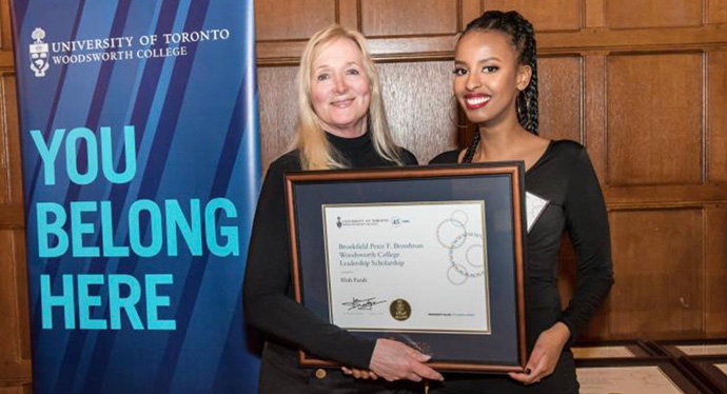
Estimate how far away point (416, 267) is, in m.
1.306
